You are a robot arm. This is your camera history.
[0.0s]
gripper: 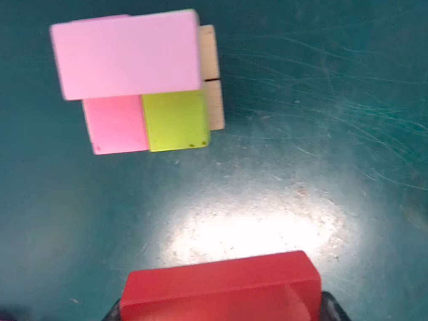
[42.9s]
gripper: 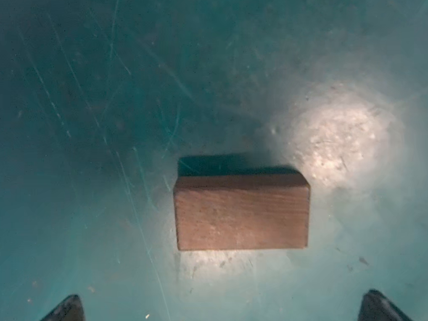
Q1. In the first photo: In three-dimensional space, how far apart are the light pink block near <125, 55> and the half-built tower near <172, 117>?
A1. About 3.4 cm

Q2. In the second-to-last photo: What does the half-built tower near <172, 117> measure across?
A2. About 7.4 cm

